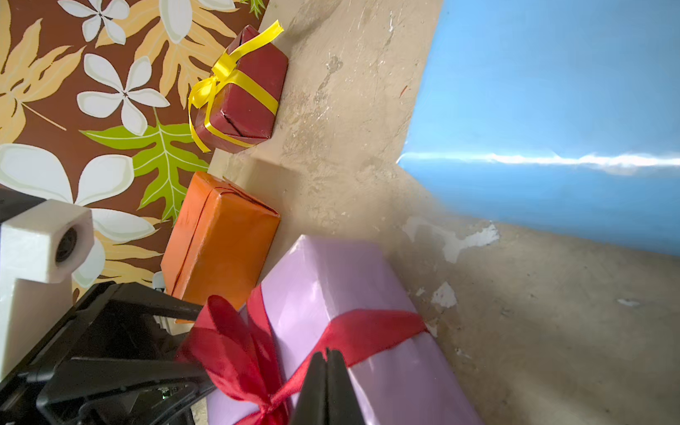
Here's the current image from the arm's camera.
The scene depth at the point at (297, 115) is 373 mm.
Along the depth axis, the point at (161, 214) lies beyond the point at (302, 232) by 316 mm.
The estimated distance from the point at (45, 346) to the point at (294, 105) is 333 mm.
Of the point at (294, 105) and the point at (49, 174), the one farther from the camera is the point at (49, 174).
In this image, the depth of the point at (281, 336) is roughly 151 mm.
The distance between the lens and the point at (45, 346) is 151 mm.
